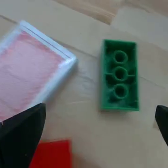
How far is the spot at (7, 38) from me, looking through this camera, in centimetres? Number only.

14.0

Is the pink card pack at pixel (12, 86) nearer the camera than the spot at (101, 16), or is it the reverse?

pink card pack at pixel (12, 86)

how far is the pink card pack at pixel (12, 86) from the spot at (60, 118) in real life
I need it in centimetres. Number only.

5.1

Quick one: how much further out is the spot at (105, 29) than the spot at (60, 54), in centimetres? Number only.

3.3

Depth of the spot at (60, 118) from the viewer, in centimetres? Number only.

14.2

